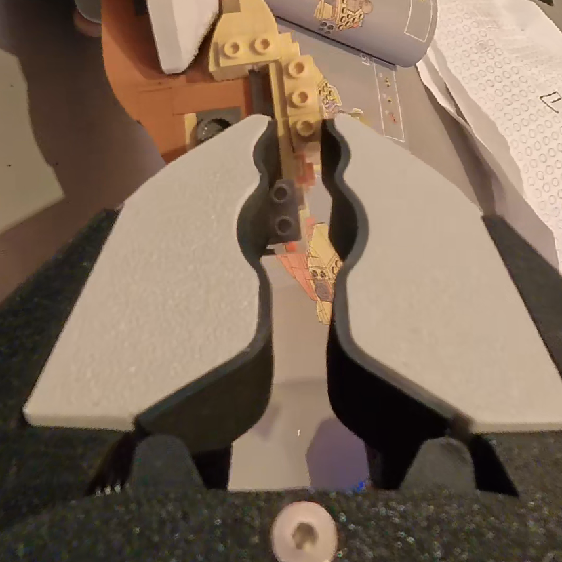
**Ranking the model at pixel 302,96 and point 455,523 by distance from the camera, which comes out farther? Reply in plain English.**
Ranking the model at pixel 302,96 and point 455,523 by depth, the farther comes out as the model at pixel 302,96.

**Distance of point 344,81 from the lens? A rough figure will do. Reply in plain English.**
From where the picture was taken, point 344,81 is about 293 millimetres away.

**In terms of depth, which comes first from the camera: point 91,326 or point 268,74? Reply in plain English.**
Depth-wise, of point 91,326 and point 268,74, the nearer is point 91,326.

